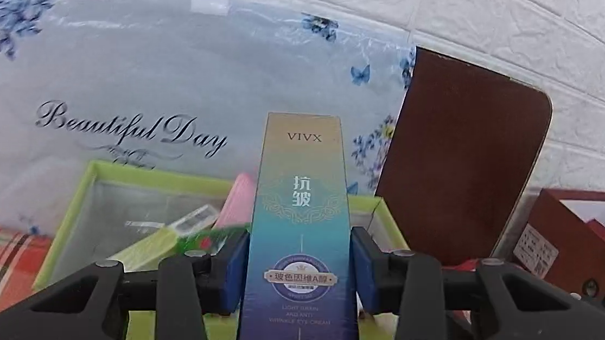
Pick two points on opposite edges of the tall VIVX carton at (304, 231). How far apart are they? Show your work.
Physical size ≈ 3.3 cm
Opposite edges: (252, 229), (349, 234)
Size in the image = √((349 - 252)² + (234 - 229)²) = 97 px
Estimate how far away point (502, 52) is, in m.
0.392
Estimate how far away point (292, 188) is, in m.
0.149
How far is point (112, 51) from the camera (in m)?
0.293
